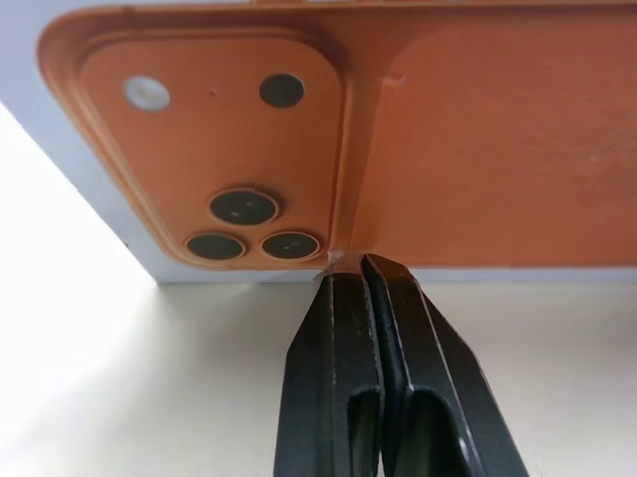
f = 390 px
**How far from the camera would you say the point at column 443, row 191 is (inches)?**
I'd estimate 3.0in.

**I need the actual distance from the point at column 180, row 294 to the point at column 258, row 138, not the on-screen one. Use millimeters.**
Looks like 59mm.

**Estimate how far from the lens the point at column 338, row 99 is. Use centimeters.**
Its depth is about 6.0cm.

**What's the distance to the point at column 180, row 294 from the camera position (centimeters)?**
Maybe 10.7cm.

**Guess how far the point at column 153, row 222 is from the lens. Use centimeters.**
Somewhere near 8.5cm.

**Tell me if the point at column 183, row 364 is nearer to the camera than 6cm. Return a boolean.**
false

